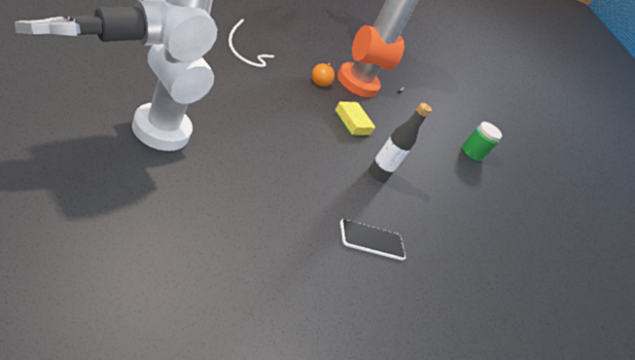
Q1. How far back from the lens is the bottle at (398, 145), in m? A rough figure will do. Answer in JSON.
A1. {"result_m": 1.3}

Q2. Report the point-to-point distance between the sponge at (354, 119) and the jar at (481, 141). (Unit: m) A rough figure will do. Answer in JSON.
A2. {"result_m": 0.4}

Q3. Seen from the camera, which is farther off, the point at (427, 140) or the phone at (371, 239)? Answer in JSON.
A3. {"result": "point at (427, 140)"}

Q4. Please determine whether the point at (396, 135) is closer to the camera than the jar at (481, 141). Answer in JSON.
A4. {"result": true}

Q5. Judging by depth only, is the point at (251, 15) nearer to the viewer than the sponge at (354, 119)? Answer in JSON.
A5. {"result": false}

